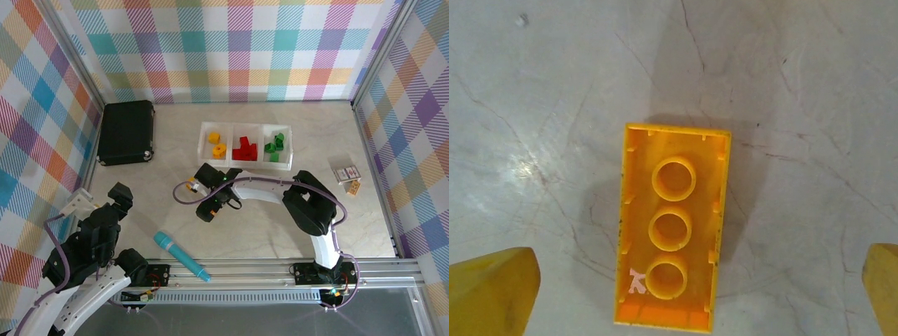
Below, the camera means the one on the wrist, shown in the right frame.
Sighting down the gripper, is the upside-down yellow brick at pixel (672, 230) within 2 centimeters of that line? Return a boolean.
true
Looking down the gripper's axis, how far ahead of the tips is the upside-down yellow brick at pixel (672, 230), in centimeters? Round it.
1
